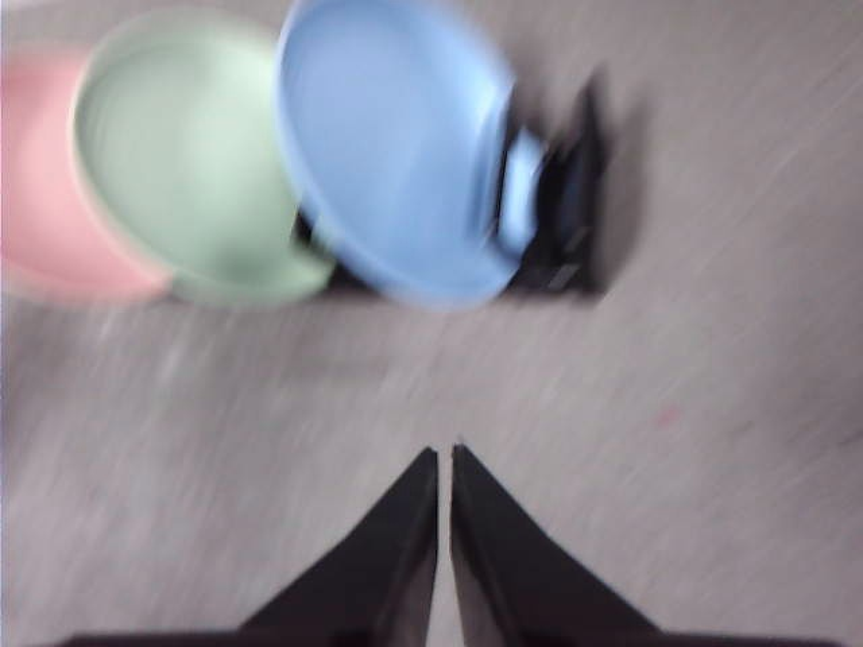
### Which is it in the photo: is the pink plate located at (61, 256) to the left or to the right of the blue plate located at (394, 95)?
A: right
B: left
B: left

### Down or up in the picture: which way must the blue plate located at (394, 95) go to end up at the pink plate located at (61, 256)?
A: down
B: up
A: down

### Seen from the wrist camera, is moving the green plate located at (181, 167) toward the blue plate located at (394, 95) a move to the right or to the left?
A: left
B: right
B: right

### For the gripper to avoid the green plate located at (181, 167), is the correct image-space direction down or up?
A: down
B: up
A: down

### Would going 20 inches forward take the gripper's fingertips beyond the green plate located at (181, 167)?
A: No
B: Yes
B: Yes

